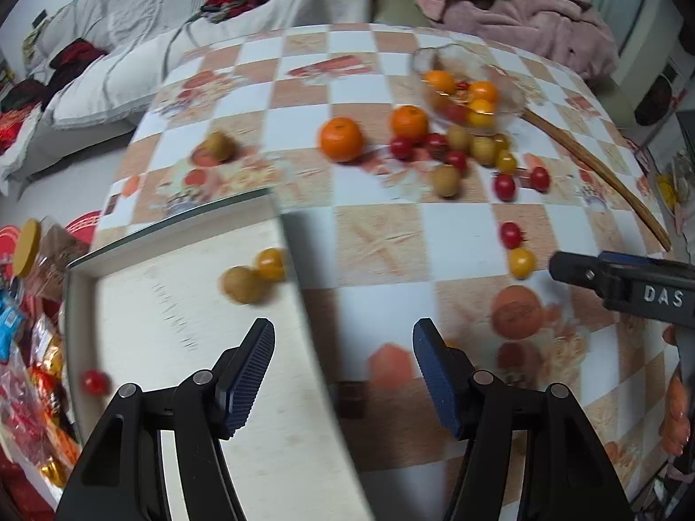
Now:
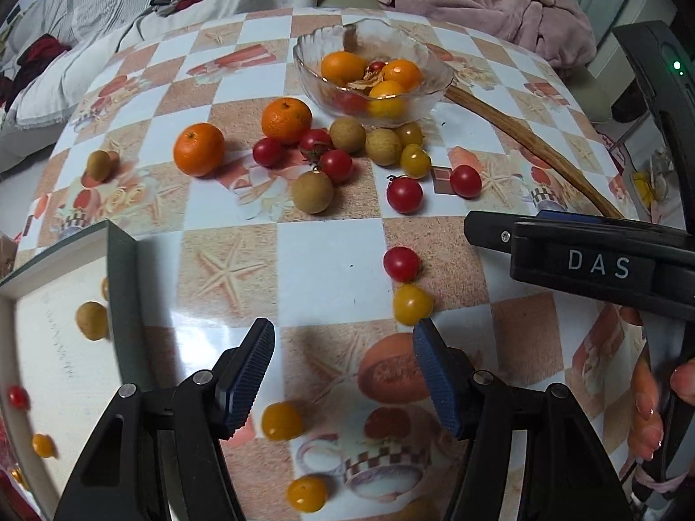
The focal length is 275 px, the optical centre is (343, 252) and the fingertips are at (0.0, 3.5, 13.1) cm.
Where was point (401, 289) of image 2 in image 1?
[513, 252]
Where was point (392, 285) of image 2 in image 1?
[506, 250]
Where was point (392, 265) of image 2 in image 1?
[505, 235]
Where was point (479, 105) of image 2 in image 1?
[538, 120]
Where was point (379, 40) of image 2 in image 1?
[461, 62]
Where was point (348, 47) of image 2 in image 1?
[434, 66]
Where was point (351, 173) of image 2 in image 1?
[465, 169]
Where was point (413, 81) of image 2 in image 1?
[495, 100]
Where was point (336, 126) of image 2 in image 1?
[452, 132]
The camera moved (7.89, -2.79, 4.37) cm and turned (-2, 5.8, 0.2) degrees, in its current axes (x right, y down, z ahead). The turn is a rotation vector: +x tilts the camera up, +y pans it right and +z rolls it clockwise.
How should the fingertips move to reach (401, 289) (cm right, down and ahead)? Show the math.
Match in image 1: (513, 252)
Lens distortion: too large to triangulate
Depth by eye: about 14.6 cm
Right of the camera = (x - centre x) * depth / focal length = (401 - 343) * 14.6 / 275 = 3.1 cm
Down from the camera = (y - centre y) * depth / focal length = (289 - 252) * 14.6 / 275 = 2.0 cm
From the fingertips = (right, down, depth) - fingertips = (3.1, 2.0, 14.6) - (0.0, 3.5, 13.1) = (3.1, -1.5, 1.5) cm
If I closed now, would that point be between the fingertips? no
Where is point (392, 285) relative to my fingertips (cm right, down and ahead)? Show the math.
Match in image 1: (506, 250)
Lens distortion: too large to triangulate
Depth by eye: about 16.0 cm
Right of the camera = (x - centre x) * depth / focal length = (392 - 343) * 16.0 / 275 = 2.9 cm
Down from the camera = (y - centre y) * depth / focal length = (285 - 252) * 16.0 / 275 = 1.9 cm
From the fingertips = (right, down, depth) - fingertips = (2.9, 1.9, 16.0) - (0.0, 3.5, 13.1) = (2.9, -1.6, 2.9) cm
If I closed now, would that point be between the fingertips? no
